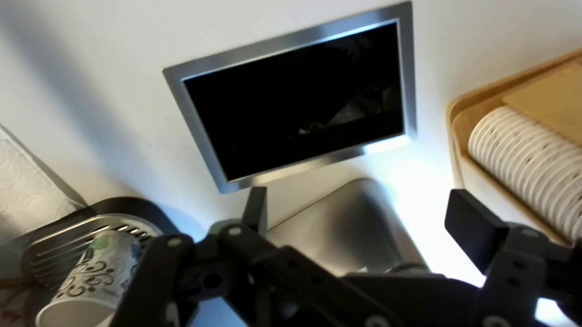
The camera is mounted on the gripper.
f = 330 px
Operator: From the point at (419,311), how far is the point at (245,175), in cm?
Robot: They're about 38.4cm apart.
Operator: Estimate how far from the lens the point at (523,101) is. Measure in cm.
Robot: 39.6cm, roughly.
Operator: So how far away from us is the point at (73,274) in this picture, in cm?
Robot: 35.8cm, roughly.
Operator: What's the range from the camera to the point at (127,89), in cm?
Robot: Maybe 36.9cm.
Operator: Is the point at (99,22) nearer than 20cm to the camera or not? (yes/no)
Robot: No.
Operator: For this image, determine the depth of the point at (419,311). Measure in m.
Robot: Around 0.083m.
